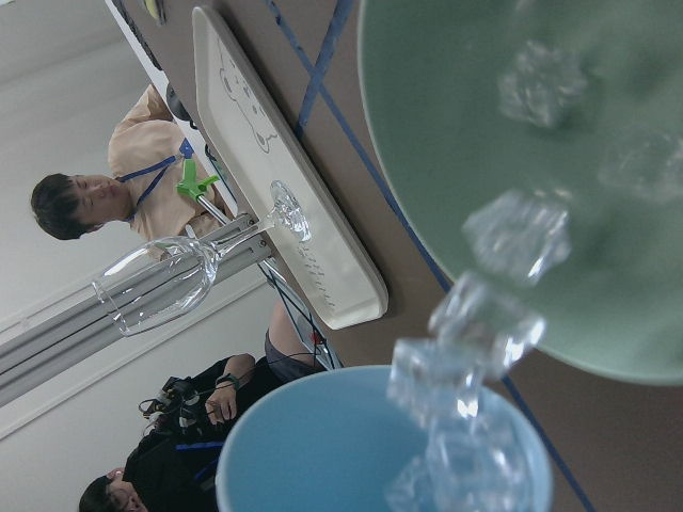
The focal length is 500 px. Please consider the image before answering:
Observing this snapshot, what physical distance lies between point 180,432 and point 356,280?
1102 millimetres

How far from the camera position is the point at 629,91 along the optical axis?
0.145m

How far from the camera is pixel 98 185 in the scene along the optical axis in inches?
64.45

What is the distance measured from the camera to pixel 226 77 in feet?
1.561

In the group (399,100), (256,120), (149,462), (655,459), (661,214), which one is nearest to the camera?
(661,214)

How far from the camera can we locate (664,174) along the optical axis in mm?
147

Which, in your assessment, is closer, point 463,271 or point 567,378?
point 463,271

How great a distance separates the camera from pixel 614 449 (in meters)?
0.255

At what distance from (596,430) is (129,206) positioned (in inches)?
68.05

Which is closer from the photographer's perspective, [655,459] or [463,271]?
[463,271]

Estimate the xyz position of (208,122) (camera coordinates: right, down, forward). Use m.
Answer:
(-0.162, -0.166, 0.603)

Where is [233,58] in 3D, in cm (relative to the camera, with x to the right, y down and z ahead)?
(-8.8, -16.2, 40.1)

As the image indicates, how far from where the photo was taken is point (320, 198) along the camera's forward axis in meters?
0.395

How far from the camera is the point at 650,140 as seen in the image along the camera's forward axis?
147 mm

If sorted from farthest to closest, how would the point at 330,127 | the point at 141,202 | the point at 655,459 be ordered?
the point at 141,202
the point at 330,127
the point at 655,459

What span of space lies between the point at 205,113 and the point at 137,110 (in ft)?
4.419

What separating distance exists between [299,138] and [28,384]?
46.0 cm

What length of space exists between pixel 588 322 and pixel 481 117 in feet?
0.265

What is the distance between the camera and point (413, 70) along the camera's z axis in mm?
171

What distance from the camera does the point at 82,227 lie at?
1.629 meters

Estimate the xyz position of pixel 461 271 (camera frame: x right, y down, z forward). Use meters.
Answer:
(0.044, 0.005, 0.183)

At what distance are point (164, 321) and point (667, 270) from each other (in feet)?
1.365

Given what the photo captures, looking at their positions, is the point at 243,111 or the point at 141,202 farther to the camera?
the point at 141,202
